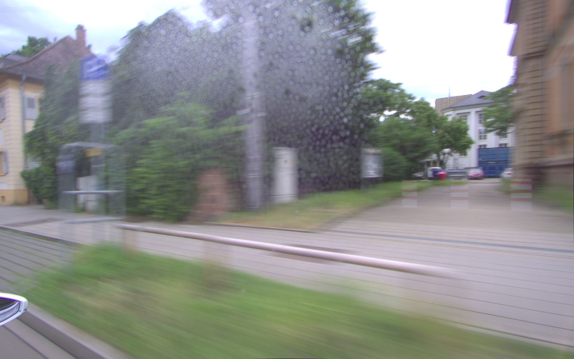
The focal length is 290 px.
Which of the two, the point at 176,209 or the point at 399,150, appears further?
the point at 399,150

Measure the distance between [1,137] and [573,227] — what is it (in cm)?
2744

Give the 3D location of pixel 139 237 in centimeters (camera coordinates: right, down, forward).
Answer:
(-351, 120, 694)

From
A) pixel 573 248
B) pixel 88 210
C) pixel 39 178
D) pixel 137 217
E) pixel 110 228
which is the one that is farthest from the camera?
pixel 39 178

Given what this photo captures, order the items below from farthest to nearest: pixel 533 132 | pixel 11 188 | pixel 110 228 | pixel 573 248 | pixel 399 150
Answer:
pixel 399 150, pixel 11 188, pixel 533 132, pixel 110 228, pixel 573 248

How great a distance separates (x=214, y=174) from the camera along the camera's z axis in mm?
8698

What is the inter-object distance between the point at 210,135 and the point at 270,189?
3.03 meters

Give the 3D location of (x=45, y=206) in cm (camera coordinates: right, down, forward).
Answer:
(-1185, 102, 1439)

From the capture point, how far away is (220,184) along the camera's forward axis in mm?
8863

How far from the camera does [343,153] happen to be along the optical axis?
15.3 m

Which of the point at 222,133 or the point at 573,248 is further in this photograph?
the point at 222,133

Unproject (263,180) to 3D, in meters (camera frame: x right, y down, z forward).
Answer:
(-0.79, -0.13, 9.73)

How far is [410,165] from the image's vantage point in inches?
1050

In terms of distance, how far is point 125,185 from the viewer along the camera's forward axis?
10.5 m

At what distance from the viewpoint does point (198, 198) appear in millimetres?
8982

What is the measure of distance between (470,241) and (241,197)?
6893mm

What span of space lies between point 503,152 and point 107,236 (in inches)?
2454

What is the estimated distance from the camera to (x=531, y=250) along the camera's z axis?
16.3 feet

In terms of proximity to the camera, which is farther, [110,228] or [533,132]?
[533,132]

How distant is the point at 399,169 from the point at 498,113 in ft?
78.7

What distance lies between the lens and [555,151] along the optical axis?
12.9 metres

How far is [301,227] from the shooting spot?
7.38m

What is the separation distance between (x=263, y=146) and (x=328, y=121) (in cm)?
361
